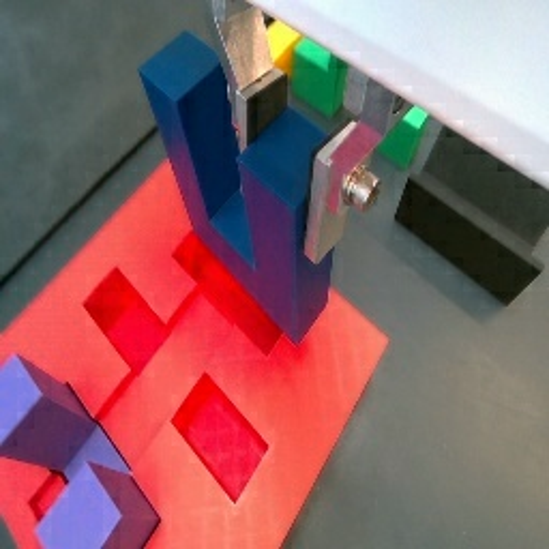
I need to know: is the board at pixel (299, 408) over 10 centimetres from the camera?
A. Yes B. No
A
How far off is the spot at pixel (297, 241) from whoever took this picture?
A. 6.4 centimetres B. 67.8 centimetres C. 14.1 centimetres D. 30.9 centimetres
C
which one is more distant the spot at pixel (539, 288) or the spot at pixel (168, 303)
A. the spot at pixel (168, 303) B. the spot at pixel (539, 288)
B
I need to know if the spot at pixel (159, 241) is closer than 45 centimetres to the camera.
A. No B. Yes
B
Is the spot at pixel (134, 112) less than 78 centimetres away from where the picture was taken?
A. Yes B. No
A
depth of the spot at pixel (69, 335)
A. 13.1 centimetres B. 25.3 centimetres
B
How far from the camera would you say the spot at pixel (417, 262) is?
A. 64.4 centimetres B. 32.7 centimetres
B
